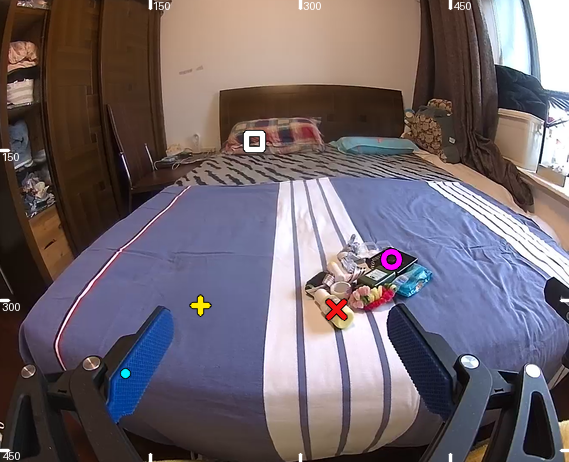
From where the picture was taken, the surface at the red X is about 13.7 in away.
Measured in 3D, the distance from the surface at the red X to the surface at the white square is 59.0 in.
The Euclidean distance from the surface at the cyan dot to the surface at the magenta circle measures 18.8 in.
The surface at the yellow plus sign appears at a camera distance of 16.0 in.
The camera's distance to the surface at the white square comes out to 64.8 in.
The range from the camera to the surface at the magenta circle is 18.4 in.
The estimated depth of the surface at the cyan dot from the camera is 2.5 in.
